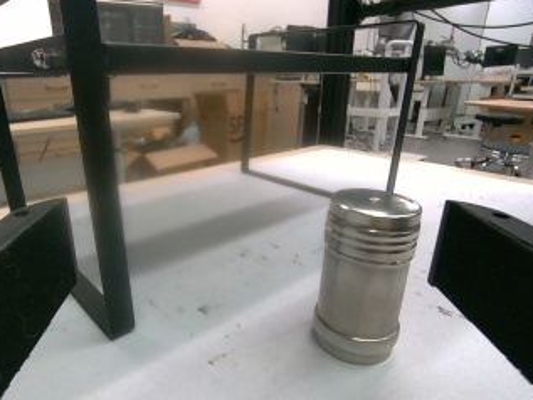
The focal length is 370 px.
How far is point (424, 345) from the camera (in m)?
0.192
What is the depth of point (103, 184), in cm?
16.8
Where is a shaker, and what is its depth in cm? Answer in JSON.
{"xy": [365, 274], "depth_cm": 16.3}
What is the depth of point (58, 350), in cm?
18.8
